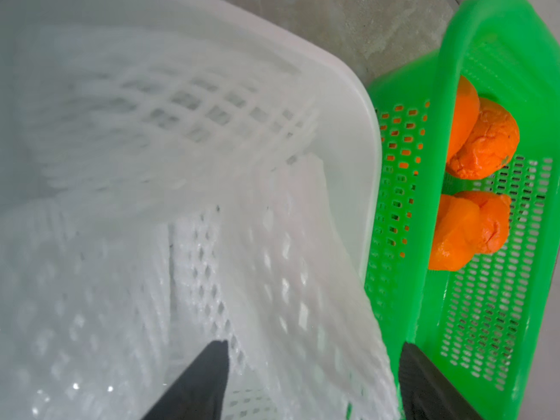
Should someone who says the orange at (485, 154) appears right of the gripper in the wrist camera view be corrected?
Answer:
No
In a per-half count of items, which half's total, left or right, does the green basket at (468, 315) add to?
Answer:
Right
